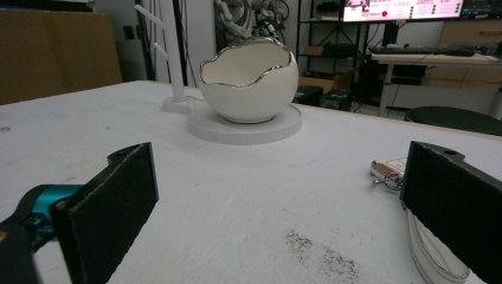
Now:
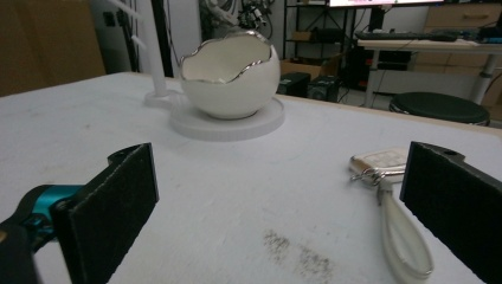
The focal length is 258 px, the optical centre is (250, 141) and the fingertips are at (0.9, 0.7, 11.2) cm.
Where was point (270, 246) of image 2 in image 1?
[292, 246]
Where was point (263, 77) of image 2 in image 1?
[281, 82]
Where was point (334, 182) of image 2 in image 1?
[356, 186]
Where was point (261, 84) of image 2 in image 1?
[279, 89]
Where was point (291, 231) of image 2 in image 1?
[314, 231]
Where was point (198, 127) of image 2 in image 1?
[216, 130]
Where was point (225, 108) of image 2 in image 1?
[243, 112]
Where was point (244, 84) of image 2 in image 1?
[263, 88]
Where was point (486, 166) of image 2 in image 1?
out of view
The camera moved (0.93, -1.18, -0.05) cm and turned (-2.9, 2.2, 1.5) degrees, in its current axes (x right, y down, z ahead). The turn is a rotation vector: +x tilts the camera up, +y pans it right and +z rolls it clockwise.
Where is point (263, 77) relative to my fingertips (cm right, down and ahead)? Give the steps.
Same point in image 1: (281, 82)
Lens distortion: small
Without the rotation = (281, 82) rotated by (2.9, -2.2, -1.5) degrees = (270, 68)
Shift in y = 68 - 77 = -9 px, too small to triangulate
Depth ≈ 30.6 cm
Right of the camera = (x - centre x) × depth / focal length = (263 - 250) × 30.6 / 258 = 1.5 cm
Down from the camera = (y - centre y) × depth / focal length = (77 - 141) × 30.6 / 258 = -7.6 cm
Offset = (right, down, depth) - fingertips = (1.5, -7.6, 30.6) - (0.9, 0.7, 11.2) = (0.6, -8.3, 19.4) cm
Between the fingers? no
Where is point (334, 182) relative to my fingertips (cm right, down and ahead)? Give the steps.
Same point in image 1: (356, 186)
Lens distortion: small
Without the rotation = (356, 186) rotated by (2.9, -2.2, -1.5) degrees = (345, 169)
Shift in y = 169 - 182 = -13 px
Pixels from centre = 169 - 141 = 28 px
Depth = (focal length × move down - pixels from centre × move ahead) / shift = (258 × (-1.18) - 28 × (-0.05)) / (-13) = (-304.44 - (-1.4)) / (-13) = -303.04 / (-13) = 23.3 cm
Right of the camera = (x - centre x) × depth / focal length = (334 - 250) × 23.3 / 258 = 7.6 cm
Down from the camera = (y - centre y) × depth / focal length = (182 - 141) × 23.3 / 258 = 3.7 cm
Offset = (right, down, depth) - fingertips = (7.6, 3.7, 23.3) - (0.9, 0.7, 11.2) = (6.7, 3.0, 12.1) cm
Between the fingers? no
